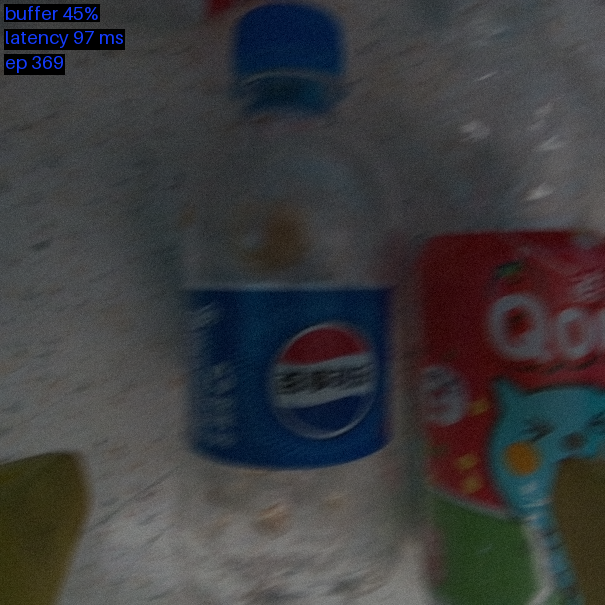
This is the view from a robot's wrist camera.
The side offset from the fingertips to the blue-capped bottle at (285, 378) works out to 7 millimetres to the left.
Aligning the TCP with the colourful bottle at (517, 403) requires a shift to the right.
